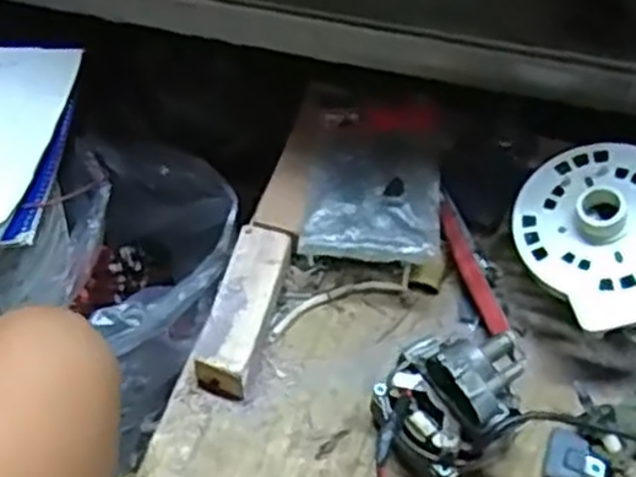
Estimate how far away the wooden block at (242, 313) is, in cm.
64.1
